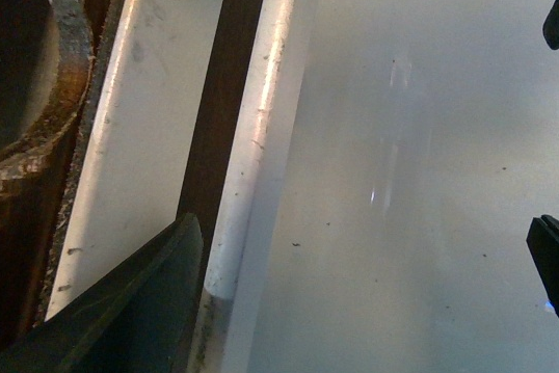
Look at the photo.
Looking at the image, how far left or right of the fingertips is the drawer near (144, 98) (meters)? The side offset from the fingertips to the drawer near (144, 98) works out to 0.047 m left.
